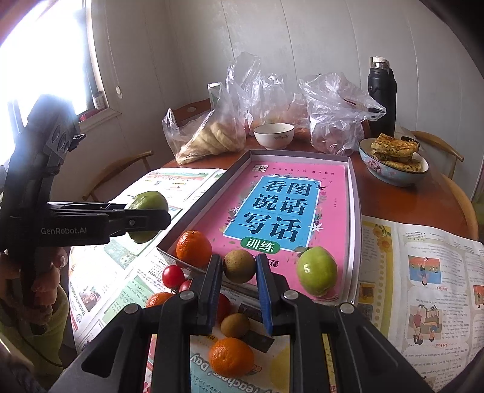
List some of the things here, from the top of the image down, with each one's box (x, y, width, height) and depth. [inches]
- clear plastic bag: [226, 52, 37, 80]; 17.7 in
- clear plastic bag: [299, 73, 87, 82]; 13.5 in
- clear plastic bag: [162, 83, 83, 82]; 19.3 in
- white bowl: [253, 123, 41, 27]; 17.2 in
- pink book: [193, 161, 155, 139]; 10.7 in
- newspaper: [68, 168, 157, 184]; 9.1 in
- red cherry tomato: [162, 265, 23, 24]; 7.8 in
- red cherry tomato: [216, 294, 15, 30]; 6.3 in

